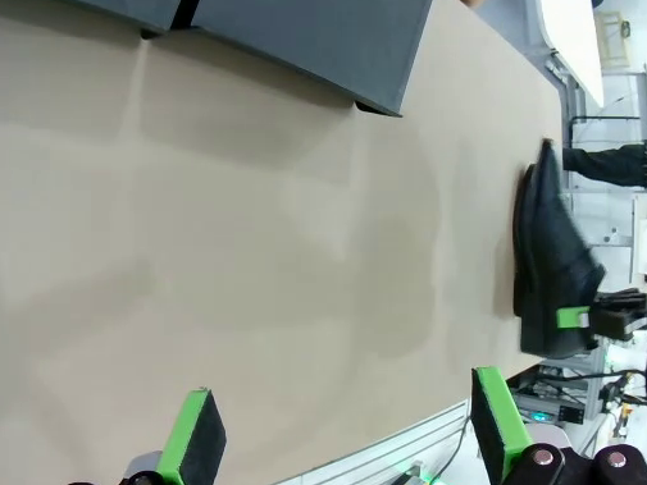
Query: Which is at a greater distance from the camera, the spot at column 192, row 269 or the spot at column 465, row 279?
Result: The spot at column 465, row 279.
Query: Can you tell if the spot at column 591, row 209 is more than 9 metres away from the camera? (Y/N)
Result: N.
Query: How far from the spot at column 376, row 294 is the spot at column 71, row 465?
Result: Roughly 0.341 metres.
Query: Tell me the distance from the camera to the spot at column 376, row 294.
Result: Roughly 0.495 metres.
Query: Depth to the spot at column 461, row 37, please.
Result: Roughly 0.603 metres.
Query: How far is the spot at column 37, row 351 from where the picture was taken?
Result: Roughly 0.260 metres.
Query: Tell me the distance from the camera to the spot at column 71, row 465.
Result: Roughly 0.271 metres.
